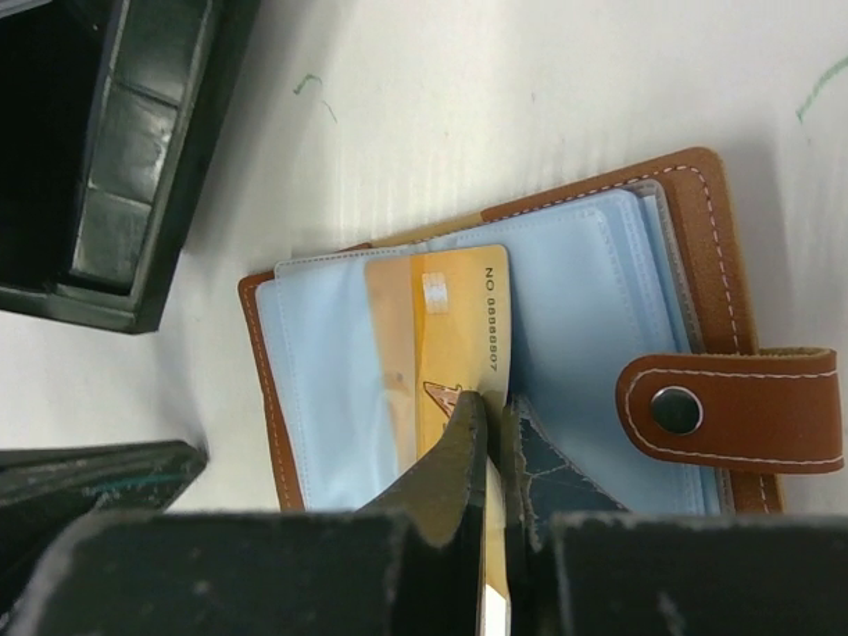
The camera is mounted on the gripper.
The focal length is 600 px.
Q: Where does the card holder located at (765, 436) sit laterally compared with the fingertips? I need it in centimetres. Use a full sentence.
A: Relative to the jaws, the side-to-side position of the card holder located at (765, 436) is 5.2 centimetres right.
